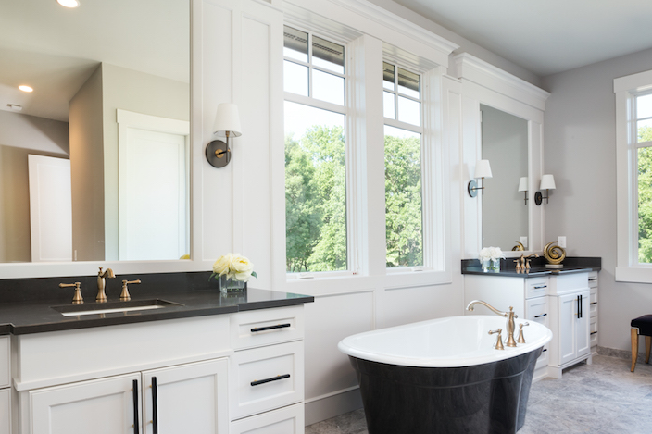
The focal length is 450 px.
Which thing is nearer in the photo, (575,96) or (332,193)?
(332,193)

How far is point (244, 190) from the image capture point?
2638 mm

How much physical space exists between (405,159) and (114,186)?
247cm

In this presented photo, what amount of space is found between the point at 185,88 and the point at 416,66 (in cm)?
228

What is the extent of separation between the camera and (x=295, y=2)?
2978 millimetres

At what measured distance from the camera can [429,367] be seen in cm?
231

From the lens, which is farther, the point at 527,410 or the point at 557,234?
the point at 557,234

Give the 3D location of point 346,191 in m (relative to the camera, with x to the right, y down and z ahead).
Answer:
(0.14, -0.19, 3.42)

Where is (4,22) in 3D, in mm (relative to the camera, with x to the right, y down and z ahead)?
(-1374, -829, 1852)

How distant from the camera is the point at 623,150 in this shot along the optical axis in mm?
5038

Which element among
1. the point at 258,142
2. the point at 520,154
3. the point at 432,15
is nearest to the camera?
the point at 258,142

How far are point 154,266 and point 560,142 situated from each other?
194 inches

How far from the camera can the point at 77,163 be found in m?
2.02

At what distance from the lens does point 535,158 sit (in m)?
5.49

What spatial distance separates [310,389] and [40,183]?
2.02 m

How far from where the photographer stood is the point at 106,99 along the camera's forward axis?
7.09 feet

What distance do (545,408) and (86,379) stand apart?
3152mm

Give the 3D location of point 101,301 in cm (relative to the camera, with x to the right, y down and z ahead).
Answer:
(-102, 38, 195)

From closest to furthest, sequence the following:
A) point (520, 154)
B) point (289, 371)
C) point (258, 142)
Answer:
point (289, 371) → point (258, 142) → point (520, 154)

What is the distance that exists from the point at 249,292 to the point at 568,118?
4.66 m

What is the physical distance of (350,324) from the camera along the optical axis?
126 inches

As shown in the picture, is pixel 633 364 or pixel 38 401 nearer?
pixel 38 401

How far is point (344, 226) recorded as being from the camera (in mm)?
3391
